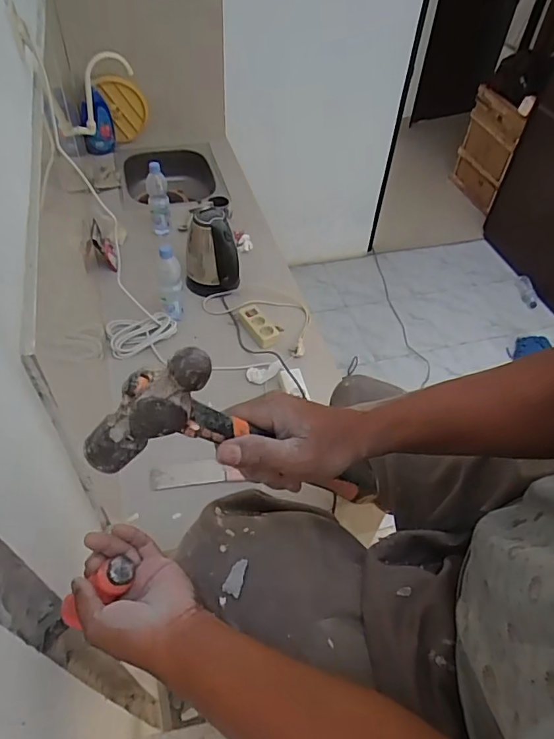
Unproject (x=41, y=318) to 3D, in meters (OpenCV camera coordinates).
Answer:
(-0.596, -0.129, 1.273)

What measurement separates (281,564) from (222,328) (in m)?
1.01

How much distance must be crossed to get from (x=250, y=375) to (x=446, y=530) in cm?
82.9

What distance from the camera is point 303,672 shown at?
36.8 cm

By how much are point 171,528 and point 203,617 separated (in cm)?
66.1

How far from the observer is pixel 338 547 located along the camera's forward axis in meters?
0.54

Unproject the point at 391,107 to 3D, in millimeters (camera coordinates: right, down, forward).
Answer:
(532, -1216, 2340)

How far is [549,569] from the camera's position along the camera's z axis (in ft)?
0.90

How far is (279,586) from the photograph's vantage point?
463 mm

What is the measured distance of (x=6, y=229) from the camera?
94.3cm

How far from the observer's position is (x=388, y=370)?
7.915ft

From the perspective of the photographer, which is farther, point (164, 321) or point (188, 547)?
point (164, 321)

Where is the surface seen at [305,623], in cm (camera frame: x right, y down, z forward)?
(2.5, 22.0, 43.7)

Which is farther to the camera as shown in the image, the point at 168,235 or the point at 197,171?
the point at 197,171

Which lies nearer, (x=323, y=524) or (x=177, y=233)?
(x=323, y=524)

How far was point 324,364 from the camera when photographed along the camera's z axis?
2406mm

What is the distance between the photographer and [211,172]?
88.21 inches

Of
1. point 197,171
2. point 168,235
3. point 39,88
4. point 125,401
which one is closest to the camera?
point 125,401

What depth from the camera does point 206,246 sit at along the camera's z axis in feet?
4.89

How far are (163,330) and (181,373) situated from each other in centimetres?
108.9

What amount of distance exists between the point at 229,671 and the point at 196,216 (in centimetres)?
118.6

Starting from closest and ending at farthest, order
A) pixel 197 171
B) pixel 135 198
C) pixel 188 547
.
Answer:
1. pixel 188 547
2. pixel 135 198
3. pixel 197 171

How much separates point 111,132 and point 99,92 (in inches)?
7.19
